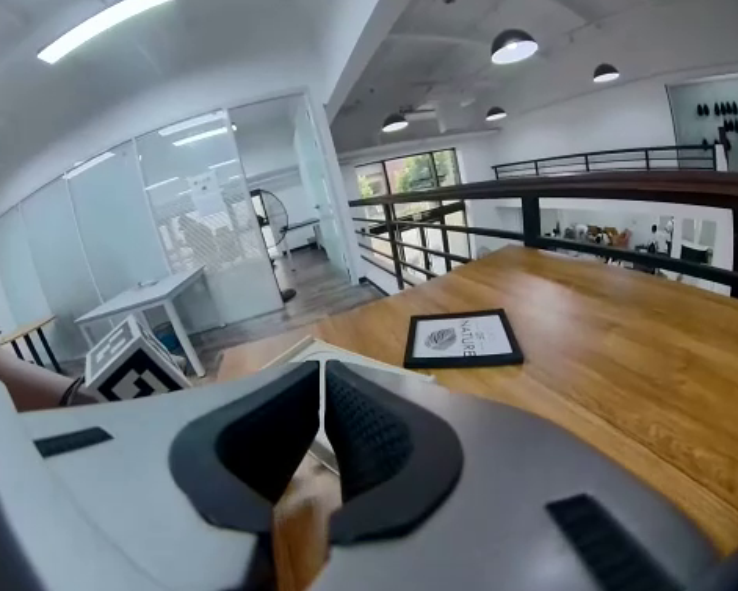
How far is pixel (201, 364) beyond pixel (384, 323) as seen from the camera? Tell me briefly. Roughly 1.00 m farther from the camera.
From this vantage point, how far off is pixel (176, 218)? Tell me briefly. 1.82 m or so.
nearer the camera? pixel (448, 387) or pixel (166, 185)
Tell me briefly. Pixel (448, 387) sits closer.
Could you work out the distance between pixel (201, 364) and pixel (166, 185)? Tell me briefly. That's roughly 1.80 m.
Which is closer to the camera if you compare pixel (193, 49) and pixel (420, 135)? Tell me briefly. The nearer one is pixel (193, 49).
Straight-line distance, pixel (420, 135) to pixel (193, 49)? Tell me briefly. Roughly 4.46 m.
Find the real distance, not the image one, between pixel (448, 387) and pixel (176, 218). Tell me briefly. Roughly 2.67 m.
